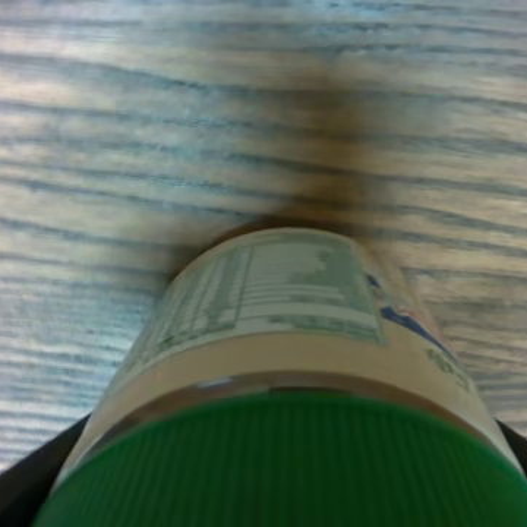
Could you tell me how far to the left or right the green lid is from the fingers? Left by 0.1 centimeters
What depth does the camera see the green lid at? 4.8 centimeters
